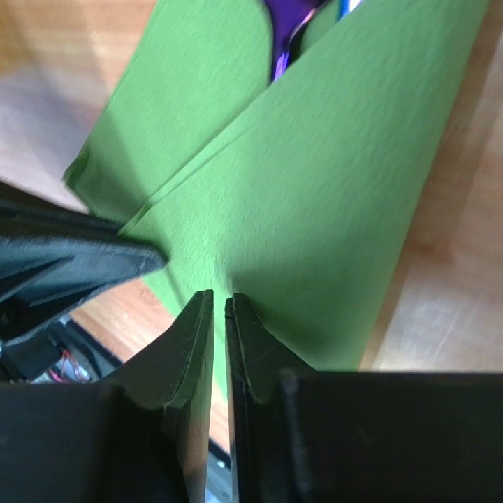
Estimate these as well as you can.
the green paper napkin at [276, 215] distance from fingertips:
4.3 centimeters
